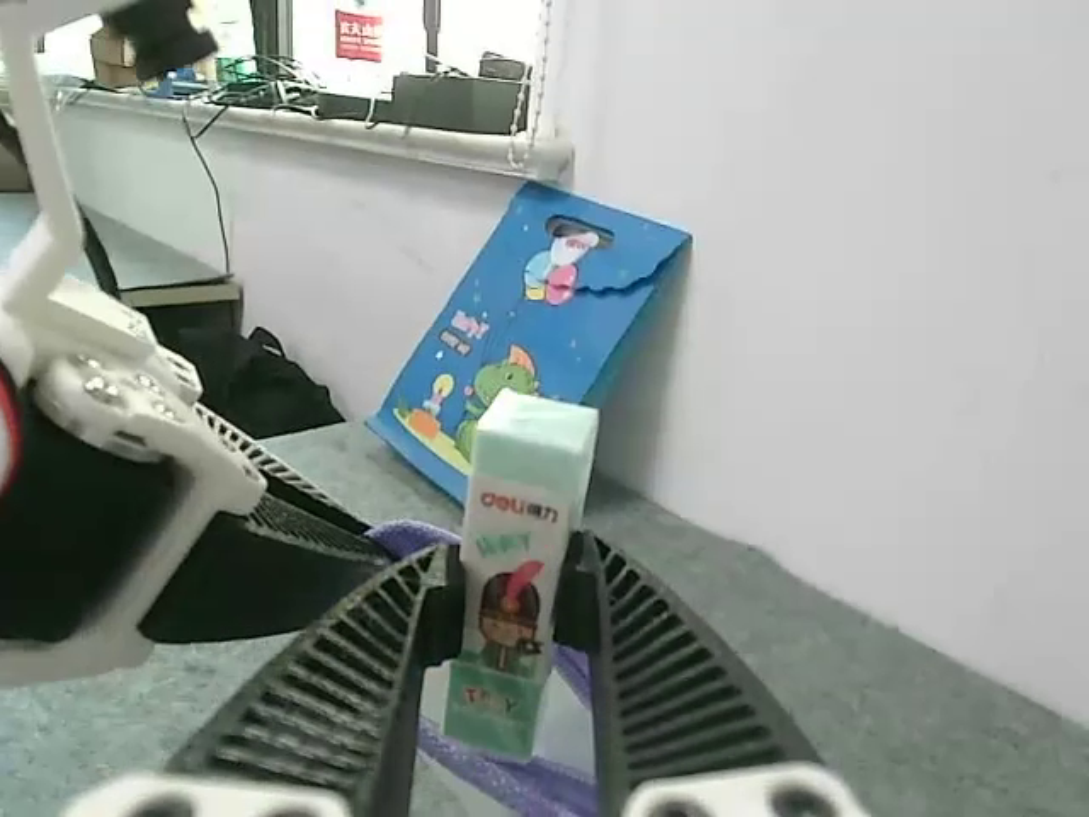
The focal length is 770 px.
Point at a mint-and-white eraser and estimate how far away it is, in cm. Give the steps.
Pixel: (518, 560)
Endpoints: (463, 566), (556, 583)
Apparent size = sqrt((556 - 463)**2 + (583 - 566)**2) = 95 px
Real size ~ 1.5 cm
Depth = focal length * real size / apparent size = 770 * 1.5 / 95 = 12.2 cm
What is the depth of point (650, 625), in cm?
10.1
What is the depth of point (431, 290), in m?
0.771
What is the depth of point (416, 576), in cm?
11.7
